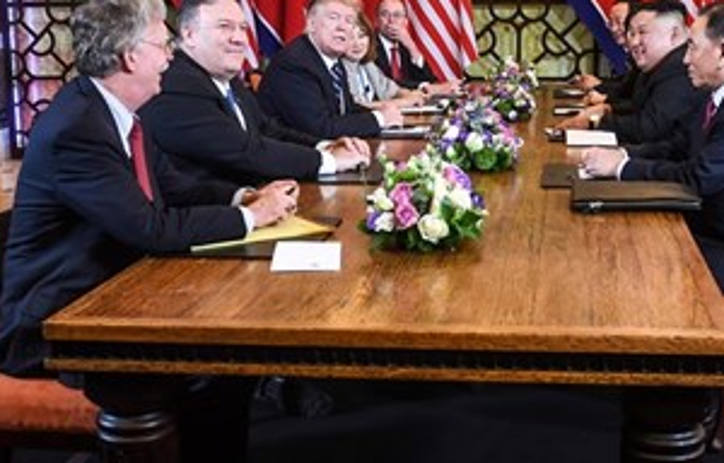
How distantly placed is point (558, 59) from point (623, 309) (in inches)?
257

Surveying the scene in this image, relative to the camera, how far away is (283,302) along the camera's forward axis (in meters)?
1.93

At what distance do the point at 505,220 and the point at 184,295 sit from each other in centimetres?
86

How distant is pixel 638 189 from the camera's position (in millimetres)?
2781

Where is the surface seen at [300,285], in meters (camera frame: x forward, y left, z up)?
(2.04, 0.11, -0.10)

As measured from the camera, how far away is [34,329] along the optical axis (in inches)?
94.6

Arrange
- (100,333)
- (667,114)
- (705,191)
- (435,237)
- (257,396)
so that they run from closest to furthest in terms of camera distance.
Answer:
(100,333)
(435,237)
(705,191)
(257,396)
(667,114)

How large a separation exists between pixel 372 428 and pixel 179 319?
4.98ft

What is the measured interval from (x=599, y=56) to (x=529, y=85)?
2784mm

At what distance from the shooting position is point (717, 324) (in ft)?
5.63

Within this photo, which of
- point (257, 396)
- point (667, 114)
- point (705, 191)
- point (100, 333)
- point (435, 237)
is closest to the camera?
point (100, 333)

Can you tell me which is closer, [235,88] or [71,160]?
[71,160]

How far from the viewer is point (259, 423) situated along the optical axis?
3341mm

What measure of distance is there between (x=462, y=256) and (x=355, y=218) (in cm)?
50

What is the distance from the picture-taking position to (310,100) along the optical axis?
424 centimetres

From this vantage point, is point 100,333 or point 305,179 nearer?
point 100,333

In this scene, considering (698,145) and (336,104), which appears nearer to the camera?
(698,145)

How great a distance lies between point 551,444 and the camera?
10.2ft

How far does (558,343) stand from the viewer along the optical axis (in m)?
1.71

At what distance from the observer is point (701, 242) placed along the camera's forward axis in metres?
3.03

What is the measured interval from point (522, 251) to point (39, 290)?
3.25 ft

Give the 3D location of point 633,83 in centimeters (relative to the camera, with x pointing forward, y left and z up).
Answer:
(555, -139, 76)

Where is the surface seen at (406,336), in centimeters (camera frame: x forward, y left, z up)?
(176, -7, -16)
